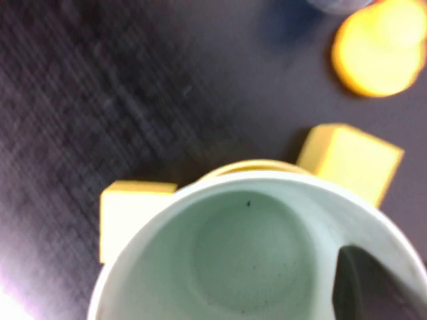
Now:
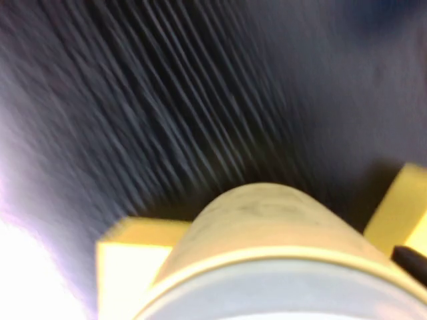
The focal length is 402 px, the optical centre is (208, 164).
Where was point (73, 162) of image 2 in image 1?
[39, 113]
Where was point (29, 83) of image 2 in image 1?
out of view
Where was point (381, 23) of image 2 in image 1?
out of view
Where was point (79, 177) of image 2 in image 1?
[47, 128]
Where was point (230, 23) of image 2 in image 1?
out of view
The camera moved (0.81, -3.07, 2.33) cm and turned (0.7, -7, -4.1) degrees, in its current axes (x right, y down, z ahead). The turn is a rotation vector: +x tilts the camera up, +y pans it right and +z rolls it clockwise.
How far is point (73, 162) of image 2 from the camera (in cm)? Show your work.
In image 1: (39, 113)
Lens distortion: small
Without the rotation = (39, 113) rotated by (-0.7, 7, 4.1) degrees = (98, 110)
Shift in y = 110 − 162 = -52 px
Pixels from centre = 110 − 164 = -54 px
Depth = (focal length × move down − pixels from centre × move ahead) / shift = (402 × (-3.07) − (-54) × 2.33) / (-52) = (-1234.14 − (-125.82)) / (-52) = -1108.32 / (-52) = 21.3 cm
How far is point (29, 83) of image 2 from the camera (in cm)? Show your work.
In image 1: out of view, so can't triangulate
Depth by eye ≈ 21.4 cm
